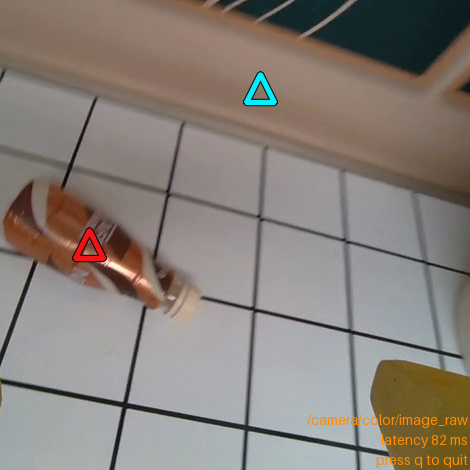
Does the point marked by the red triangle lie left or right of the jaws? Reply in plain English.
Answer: Measured against the claw, the point marked by the red triangle lies left.
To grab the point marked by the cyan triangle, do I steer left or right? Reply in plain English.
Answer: With the gripper as reference, the point marked by the cyan triangle sits to the right.
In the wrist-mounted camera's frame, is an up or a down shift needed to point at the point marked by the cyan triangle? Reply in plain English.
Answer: In the wrist camera frame, the gripper points at the point marked by the cyan triangle by going up.
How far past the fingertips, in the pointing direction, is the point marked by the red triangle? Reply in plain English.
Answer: Looking down the gripper's axis, the fingertips are behind the point marked by the red triangle by 188 millimetres.
